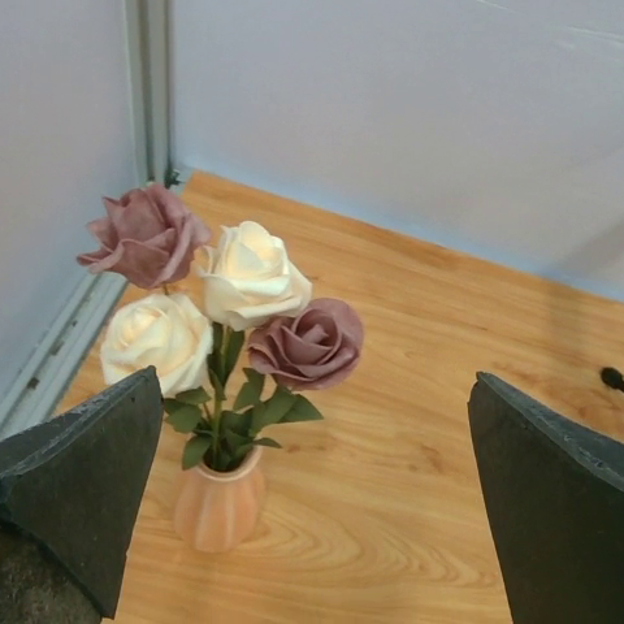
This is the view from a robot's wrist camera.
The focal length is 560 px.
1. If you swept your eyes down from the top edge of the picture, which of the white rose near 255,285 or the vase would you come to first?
the white rose
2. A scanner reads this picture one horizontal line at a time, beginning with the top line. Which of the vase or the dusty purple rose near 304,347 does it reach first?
the dusty purple rose
